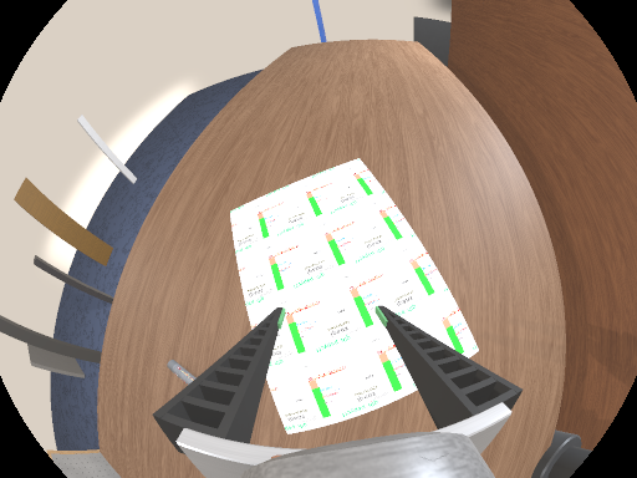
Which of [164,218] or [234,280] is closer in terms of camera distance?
[234,280]

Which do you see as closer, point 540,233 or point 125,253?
point 540,233

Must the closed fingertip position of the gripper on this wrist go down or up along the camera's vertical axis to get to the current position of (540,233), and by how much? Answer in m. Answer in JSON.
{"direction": "up", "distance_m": 0.055}

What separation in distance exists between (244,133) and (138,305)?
0.394 meters

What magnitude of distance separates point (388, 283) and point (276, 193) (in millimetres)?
193

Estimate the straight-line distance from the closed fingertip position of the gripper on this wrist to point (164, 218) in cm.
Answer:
36.6

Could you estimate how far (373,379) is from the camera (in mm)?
168

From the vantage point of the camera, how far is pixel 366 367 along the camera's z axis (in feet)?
0.574

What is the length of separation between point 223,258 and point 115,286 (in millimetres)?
2241

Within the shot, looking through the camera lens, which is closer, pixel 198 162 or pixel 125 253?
pixel 198 162

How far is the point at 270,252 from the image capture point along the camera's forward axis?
25.4cm

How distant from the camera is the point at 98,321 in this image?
1253 millimetres

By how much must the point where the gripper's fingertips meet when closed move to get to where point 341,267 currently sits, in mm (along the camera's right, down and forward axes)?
(17, -17, 93)

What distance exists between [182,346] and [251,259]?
0.494 ft

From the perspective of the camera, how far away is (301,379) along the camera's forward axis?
179 millimetres

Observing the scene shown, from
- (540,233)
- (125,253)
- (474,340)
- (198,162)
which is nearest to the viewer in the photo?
(474,340)

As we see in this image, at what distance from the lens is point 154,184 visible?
2.027 m

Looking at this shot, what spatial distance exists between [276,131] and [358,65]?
44.4 cm

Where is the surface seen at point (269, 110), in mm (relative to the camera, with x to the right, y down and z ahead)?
(-119, -311, 448)

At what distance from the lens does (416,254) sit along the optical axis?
0.721 feet

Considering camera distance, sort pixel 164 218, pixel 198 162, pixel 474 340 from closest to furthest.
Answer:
pixel 474 340 → pixel 164 218 → pixel 198 162

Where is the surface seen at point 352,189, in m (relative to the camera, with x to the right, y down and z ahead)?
(0.045, -0.065, 0.278)

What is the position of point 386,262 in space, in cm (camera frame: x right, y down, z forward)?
(7.3, 2.5, 22.3)

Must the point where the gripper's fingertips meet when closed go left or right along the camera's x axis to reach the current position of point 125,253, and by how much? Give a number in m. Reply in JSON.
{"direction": "left", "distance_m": 2.002}

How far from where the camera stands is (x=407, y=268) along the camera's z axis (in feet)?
0.704

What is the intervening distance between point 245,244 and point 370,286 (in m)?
0.162

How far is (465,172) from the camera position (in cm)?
26.1
